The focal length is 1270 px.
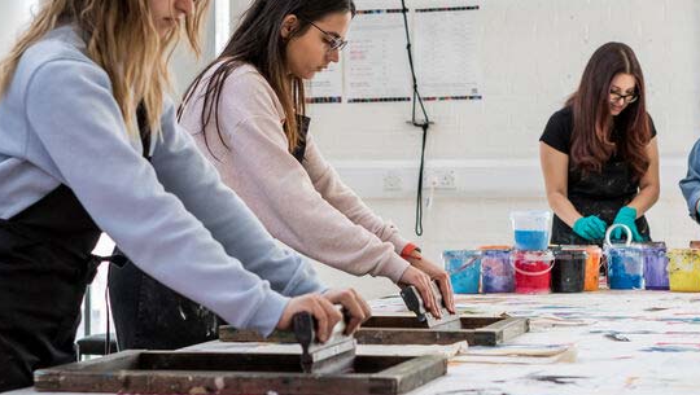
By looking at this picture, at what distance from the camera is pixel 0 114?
1733mm

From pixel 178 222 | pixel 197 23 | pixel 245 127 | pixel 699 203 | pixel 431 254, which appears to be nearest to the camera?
pixel 178 222

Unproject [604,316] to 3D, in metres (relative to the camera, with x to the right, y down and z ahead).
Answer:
(0.52, 0.24, 2.59)

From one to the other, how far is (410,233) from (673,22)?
5.01 ft

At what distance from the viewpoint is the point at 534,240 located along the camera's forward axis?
356cm

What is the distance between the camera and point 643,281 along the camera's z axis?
3.52m

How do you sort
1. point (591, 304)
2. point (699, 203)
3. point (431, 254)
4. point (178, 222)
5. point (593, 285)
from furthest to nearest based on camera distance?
point (431, 254) > point (699, 203) > point (593, 285) > point (591, 304) > point (178, 222)

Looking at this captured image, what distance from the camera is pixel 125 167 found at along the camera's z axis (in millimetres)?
1589

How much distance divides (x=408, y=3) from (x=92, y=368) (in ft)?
14.8

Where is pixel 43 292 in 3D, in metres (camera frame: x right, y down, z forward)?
(-0.44, 0.14, 1.82)

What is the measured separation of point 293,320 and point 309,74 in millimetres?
1228

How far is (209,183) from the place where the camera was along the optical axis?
6.52ft

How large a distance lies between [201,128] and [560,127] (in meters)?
2.22

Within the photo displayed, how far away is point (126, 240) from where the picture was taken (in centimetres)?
158

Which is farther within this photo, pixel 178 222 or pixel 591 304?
pixel 591 304

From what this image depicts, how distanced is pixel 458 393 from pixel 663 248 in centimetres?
215

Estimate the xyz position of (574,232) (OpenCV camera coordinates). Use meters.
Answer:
(0.78, 0.12, 4.39)

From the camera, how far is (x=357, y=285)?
6.06 m

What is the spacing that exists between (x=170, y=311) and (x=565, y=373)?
2.95ft

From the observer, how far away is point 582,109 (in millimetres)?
4385

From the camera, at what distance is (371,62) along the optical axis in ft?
19.7

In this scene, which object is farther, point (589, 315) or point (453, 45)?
point (453, 45)

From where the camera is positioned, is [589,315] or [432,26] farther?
[432,26]
